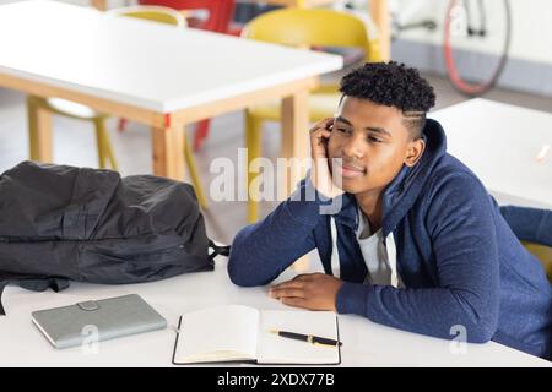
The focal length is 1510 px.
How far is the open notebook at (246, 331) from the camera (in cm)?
279.4
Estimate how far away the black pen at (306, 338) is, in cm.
279.4
